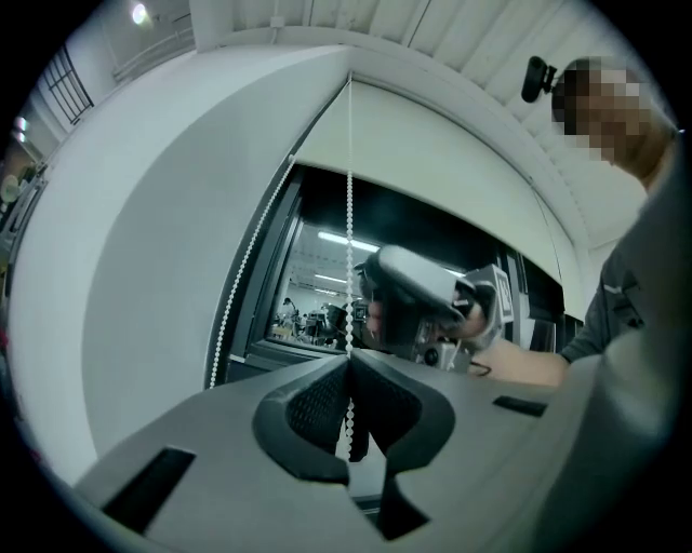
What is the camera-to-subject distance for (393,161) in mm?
418

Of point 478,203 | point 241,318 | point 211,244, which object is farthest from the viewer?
point 478,203

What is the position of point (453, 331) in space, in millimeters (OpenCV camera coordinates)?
(113, 58, 145)

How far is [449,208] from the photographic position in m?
0.413

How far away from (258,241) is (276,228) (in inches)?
2.06

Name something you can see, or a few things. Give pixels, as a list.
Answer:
- chain (349, 215)

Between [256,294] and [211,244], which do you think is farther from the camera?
[256,294]

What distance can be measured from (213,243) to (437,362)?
0.354 metres

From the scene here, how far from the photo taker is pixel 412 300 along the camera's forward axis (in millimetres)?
168

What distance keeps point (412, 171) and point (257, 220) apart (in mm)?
455

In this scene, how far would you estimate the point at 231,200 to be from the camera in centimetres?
24.6

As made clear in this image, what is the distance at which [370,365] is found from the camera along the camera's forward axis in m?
0.085

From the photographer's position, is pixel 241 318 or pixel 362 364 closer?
pixel 362 364

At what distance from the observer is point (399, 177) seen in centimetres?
40.2

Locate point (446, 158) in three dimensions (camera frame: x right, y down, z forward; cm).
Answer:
(39.9, -46.1, 49.8)

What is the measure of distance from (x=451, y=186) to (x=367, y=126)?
0.358 meters

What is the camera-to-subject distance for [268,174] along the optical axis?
34.0 centimetres

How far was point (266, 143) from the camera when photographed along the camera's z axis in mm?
277
